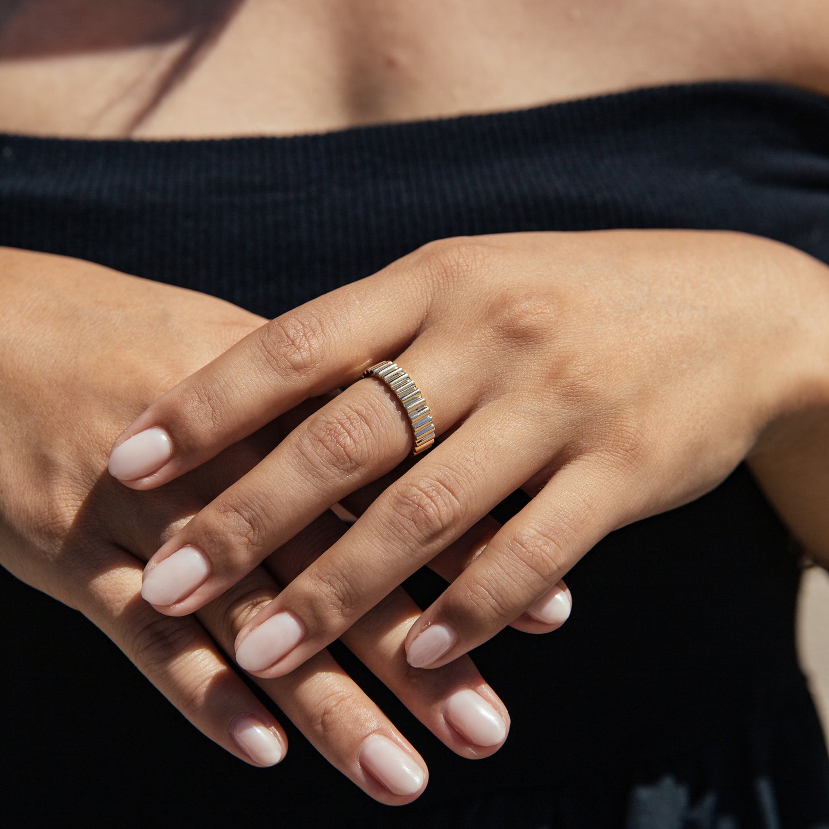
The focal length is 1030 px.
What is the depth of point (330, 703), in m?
0.200
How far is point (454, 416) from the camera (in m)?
0.206
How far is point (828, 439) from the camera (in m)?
0.246
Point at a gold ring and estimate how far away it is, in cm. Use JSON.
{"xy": [408, 402], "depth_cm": 20.0}
